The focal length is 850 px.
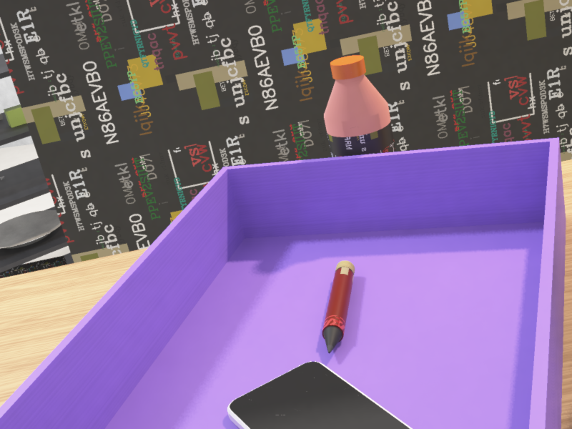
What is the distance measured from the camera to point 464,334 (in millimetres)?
586

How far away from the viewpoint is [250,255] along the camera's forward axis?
2.541 feet

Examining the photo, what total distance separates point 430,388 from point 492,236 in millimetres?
212

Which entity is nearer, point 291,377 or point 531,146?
point 291,377

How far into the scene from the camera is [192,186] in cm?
120.0

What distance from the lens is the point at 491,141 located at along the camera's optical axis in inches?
47.06

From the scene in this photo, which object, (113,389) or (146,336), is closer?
(113,389)

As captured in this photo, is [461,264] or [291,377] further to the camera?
[461,264]

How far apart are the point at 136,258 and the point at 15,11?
454mm

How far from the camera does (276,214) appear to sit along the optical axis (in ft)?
2.594

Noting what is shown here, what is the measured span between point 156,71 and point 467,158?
0.554m

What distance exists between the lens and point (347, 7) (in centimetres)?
111.4

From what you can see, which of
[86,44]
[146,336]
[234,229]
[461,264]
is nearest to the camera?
[146,336]

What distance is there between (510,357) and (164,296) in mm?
265

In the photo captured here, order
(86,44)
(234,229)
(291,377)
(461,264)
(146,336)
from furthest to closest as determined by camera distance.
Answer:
(86,44)
(234,229)
(461,264)
(146,336)
(291,377)

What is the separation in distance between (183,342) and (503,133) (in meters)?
0.693

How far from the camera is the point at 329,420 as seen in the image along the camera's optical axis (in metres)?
0.516

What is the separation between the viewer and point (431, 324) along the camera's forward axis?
1.989 feet

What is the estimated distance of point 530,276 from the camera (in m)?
0.640

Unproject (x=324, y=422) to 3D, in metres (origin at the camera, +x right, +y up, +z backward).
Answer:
(0.023, -0.127, -0.516)

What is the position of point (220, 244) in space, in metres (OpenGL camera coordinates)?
(-0.059, -0.027, -0.761)

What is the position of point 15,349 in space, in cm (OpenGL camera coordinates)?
(-22.6, -11.3, -70.7)

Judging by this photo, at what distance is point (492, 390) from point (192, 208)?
30.2 cm
